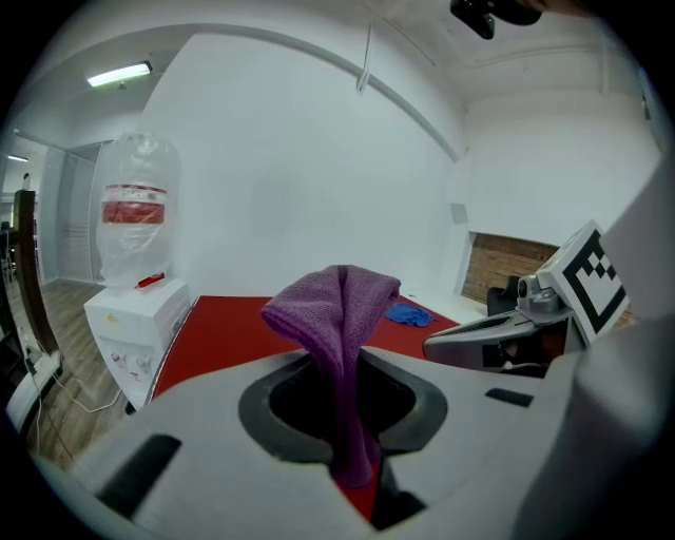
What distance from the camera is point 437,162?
1.099 metres

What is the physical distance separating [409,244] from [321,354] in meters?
1.215

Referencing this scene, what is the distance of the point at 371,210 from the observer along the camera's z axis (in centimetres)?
88.7

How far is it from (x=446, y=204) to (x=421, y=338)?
1362 mm

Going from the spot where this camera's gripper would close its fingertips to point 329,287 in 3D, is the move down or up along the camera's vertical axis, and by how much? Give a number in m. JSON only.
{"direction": "up", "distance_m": 0.041}

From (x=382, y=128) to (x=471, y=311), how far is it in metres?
1.429

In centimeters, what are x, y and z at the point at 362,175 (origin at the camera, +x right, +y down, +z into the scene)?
(14.1, -52.4, 80.0)

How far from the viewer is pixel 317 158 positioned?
665mm

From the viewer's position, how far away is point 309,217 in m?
0.725

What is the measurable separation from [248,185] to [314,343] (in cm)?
71.2

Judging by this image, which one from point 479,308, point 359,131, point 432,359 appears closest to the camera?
point 432,359

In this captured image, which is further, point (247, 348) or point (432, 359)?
point (247, 348)

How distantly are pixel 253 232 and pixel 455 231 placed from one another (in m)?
1.847

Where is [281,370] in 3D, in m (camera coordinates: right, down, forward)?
(-0.028, 0.050, 0.069)

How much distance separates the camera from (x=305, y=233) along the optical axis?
73.5 cm

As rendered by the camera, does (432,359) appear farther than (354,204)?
No

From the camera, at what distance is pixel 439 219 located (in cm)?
127.5

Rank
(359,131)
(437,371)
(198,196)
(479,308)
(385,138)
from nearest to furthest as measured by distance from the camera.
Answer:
1. (437,371)
2. (198,196)
3. (359,131)
4. (385,138)
5. (479,308)

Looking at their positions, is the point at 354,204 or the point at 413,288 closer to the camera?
the point at 354,204

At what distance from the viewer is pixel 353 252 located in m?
0.898

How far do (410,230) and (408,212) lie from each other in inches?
5.32

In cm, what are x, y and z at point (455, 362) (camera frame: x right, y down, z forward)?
(10.8, 8.5, 11.4)

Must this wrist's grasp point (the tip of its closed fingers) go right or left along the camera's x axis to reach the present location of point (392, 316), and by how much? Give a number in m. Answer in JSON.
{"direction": "right", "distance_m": 0.265}

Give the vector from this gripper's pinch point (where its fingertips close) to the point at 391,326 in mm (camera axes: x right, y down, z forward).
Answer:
(232, 192, 543)

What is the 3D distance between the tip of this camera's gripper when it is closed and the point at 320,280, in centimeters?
5.1

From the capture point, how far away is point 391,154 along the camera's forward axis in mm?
857

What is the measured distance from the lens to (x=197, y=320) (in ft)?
1.398
